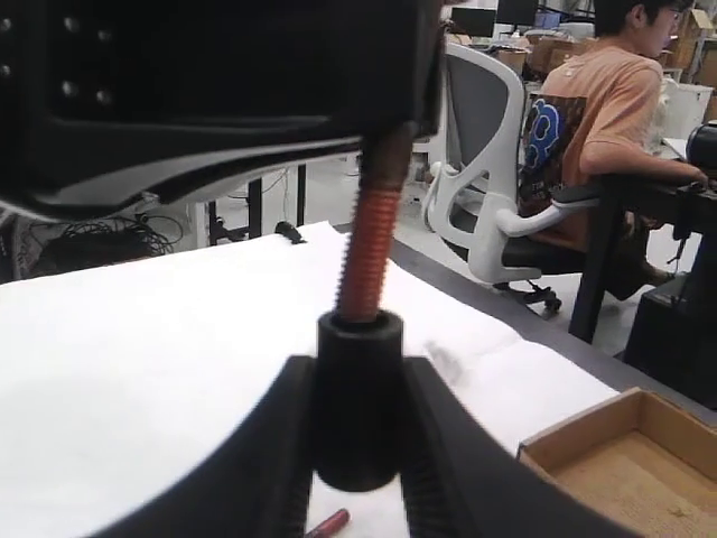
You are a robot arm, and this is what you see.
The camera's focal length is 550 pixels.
the spot at (249, 426) range from camera: 9 cm
closest to lens, the sleeve located at (360, 392) or the spot at (258, 225): the sleeve located at (360, 392)
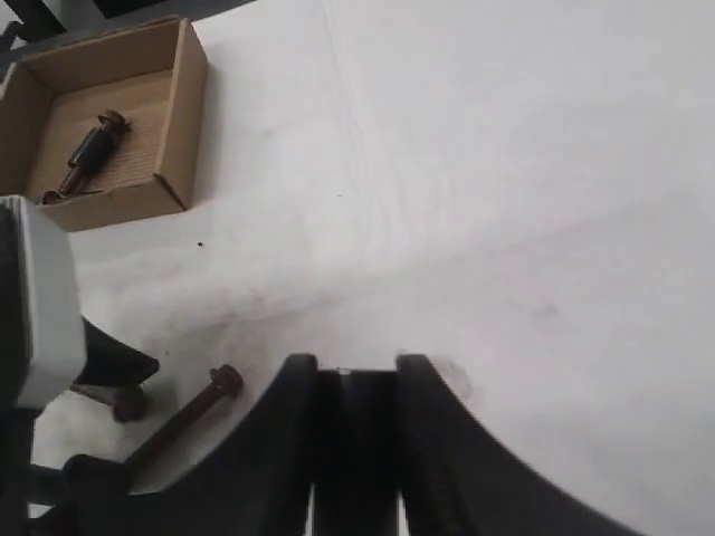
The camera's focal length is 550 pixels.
the cardboard box located at (169, 134) range from camera: 37 cm
closest to lens, the spot at (608, 159) or the spot at (456, 61): the spot at (608, 159)
